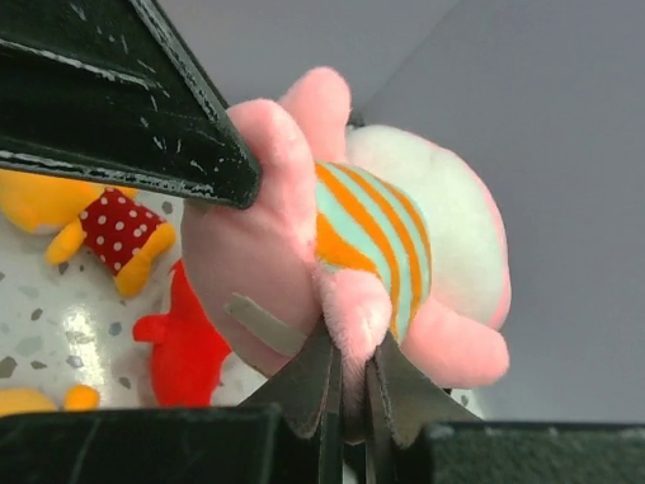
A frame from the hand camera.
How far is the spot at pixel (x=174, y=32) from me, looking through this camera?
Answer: 118 millimeters
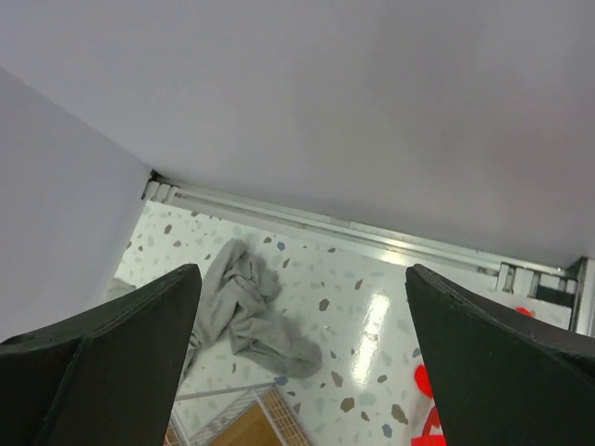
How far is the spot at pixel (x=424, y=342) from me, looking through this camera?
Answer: 128 millimeters
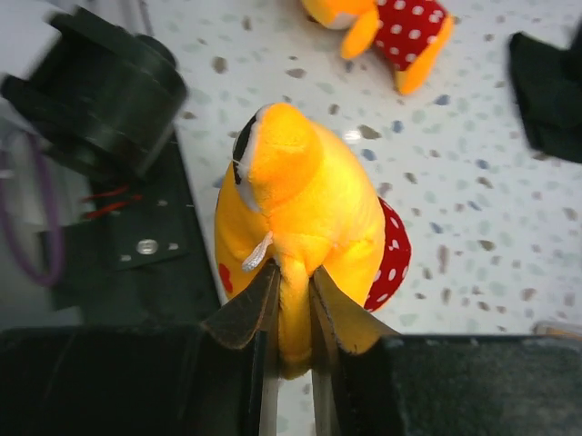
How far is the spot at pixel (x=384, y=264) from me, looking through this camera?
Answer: 212 millimeters
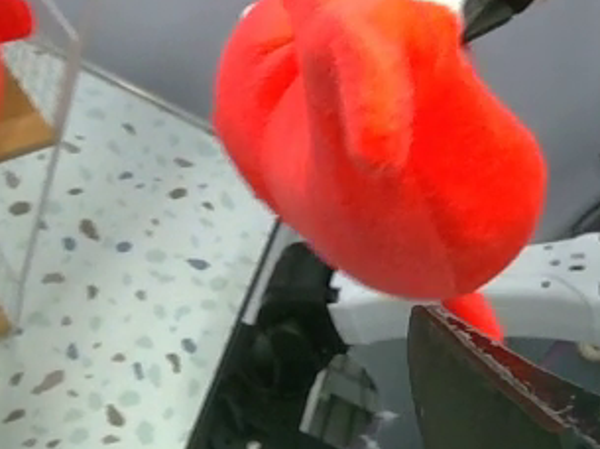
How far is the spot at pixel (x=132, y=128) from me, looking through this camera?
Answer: 811 millimeters
